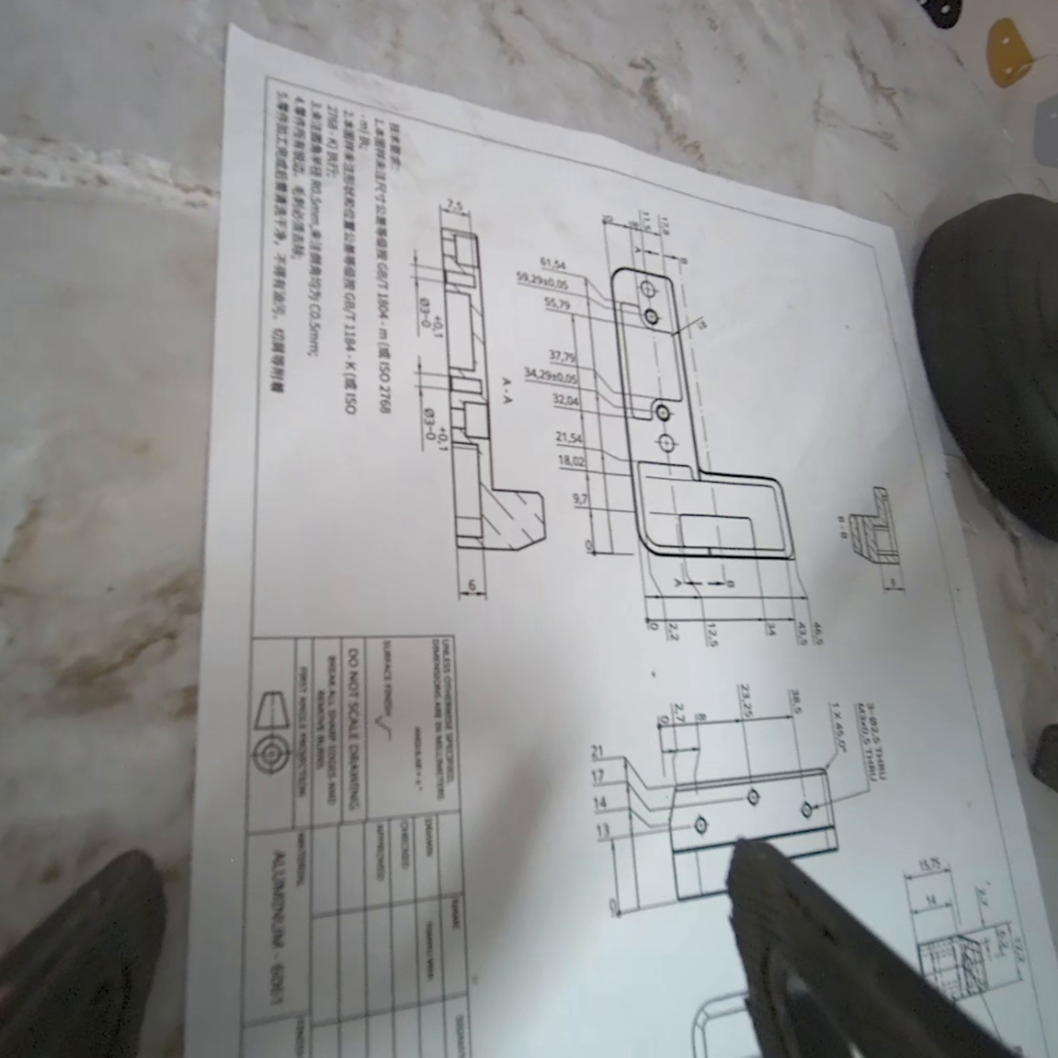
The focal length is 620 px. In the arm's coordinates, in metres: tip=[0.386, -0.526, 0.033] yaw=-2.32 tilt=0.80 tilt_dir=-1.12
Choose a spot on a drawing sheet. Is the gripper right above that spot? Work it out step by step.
Drawing sheet: pixel (593, 631)
Spot straight below the gripper: (402, 868)
Gap right in the picture ≈ 0.043 m
Gap up in the picture ≈ 0.041 m
Picture right, in the arm's axes = (cos(yaw), sin(yaw)) = (cos(-2.32), sin(-2.32)) = (-0.681, -0.732)
Picture up, in the arm's axes = (-sin(yaw), cos(yaw)) = (0.732, -0.681)
Move = gap right * picture right + gap up * picture up = 0.043 * (-0.681, -0.732) + 0.041 * (0.732, -0.681) = (0.001, -0.059) m
Target = tip + move = (0.386, -0.526) + (0.001, -0.059) = (0.387, -0.585) m
Distance to move = sqrt(0.001^2 + (-0.059)^2) = 0.059 m
Lined up (within 0.02 m)? 0.059 >= 0.02, so no
